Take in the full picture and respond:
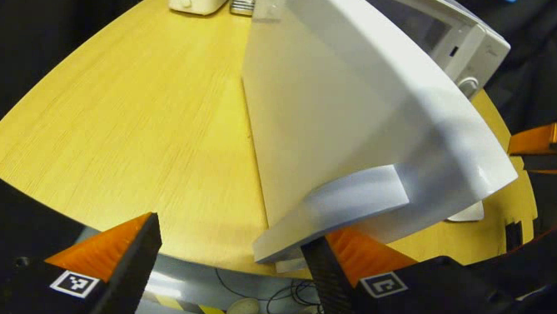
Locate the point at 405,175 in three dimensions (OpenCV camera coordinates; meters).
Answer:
(0.053, 0.011, 0.103)

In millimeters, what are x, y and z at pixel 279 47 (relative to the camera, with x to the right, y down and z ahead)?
(4, -119, 237)

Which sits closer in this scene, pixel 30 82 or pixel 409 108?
pixel 409 108

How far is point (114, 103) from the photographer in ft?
1.057

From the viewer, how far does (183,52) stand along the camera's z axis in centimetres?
43.5

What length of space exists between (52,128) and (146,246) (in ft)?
0.953

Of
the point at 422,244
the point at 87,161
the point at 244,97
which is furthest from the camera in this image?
the point at 244,97

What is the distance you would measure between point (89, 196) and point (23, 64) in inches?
16.49

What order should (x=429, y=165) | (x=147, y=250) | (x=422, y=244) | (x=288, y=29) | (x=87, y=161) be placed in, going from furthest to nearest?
(x=422, y=244), (x=87, y=161), (x=288, y=29), (x=147, y=250), (x=429, y=165)

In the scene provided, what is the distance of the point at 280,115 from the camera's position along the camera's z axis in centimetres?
24.7

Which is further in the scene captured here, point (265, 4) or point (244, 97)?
point (244, 97)

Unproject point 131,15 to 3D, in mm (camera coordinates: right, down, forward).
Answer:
(-341, -374, 474)

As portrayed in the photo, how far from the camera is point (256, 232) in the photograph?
0.940ft

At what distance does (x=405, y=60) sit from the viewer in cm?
10.1

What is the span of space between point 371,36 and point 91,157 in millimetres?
322

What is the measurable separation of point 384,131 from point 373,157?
1.6 cm

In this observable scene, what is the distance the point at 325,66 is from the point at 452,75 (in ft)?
1.169

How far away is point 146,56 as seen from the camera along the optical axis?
401 millimetres

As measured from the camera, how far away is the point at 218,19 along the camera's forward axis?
1.814 feet

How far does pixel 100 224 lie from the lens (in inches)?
9.10

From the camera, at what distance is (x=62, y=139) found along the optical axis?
26.2cm

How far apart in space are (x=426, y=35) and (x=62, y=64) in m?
0.657

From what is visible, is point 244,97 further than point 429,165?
Yes
